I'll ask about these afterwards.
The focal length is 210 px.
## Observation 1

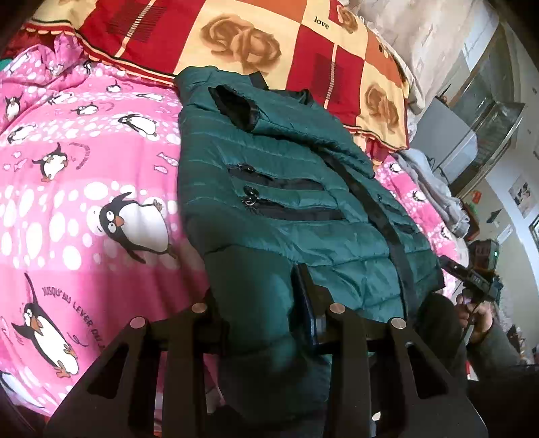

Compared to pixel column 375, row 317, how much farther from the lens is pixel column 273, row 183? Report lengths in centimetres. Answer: 4.3
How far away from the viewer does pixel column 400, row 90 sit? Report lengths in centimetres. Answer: 57.8
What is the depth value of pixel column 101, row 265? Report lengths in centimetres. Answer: 8.9
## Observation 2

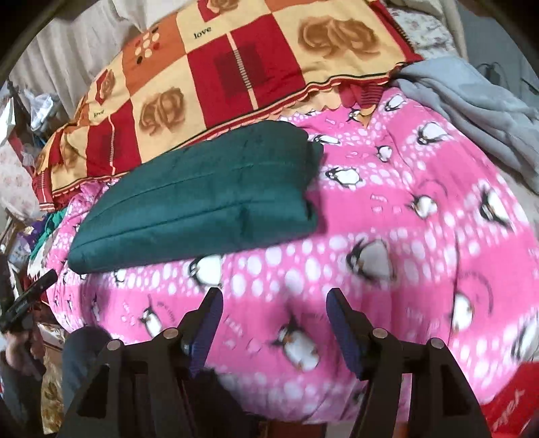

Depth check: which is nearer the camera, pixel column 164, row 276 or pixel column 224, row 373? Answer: pixel column 224, row 373
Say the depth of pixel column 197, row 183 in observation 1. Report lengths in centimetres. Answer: 13.5
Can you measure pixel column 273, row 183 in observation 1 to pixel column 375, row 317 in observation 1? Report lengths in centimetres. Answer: 15.0
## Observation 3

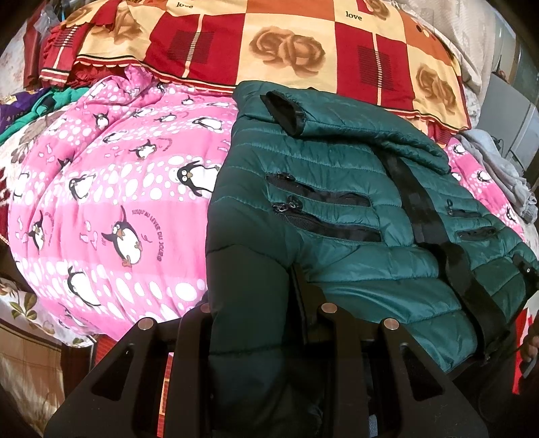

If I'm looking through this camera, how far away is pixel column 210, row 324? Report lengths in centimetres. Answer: 7.6
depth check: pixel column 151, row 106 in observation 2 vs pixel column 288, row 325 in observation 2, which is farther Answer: pixel column 151, row 106 in observation 2
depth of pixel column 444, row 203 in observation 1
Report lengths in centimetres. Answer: 49.0
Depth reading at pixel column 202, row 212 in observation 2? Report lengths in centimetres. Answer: 18.8
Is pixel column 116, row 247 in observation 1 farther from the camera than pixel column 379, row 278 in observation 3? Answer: No
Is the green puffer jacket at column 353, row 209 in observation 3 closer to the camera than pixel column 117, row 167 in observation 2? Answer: Yes
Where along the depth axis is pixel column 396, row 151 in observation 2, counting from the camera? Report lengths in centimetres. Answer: 26.4
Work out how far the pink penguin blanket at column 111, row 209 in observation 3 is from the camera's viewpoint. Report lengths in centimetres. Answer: 17.6
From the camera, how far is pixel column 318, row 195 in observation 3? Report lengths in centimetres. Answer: 17.4
